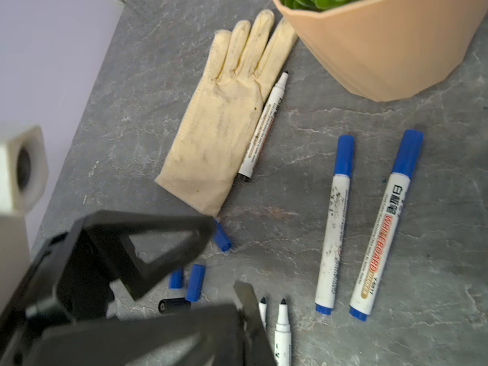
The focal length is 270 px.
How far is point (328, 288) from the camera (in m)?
0.208
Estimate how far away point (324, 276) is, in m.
0.211
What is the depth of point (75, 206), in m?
0.524
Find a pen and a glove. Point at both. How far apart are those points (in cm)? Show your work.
Pen: pixel (363, 296), depth ~ 19.2 cm
Glove: pixel (245, 61), depth ~ 34.3 cm
Gap in the image plane ~ 22.8 cm
Depth gap = 34.3 - 19.2 = 15.1 cm
Total distance = sqrt(gap in the image plane**2 + depth gap**2) = sqrt(22.8**2 + 15.1**2) = 27.3 cm
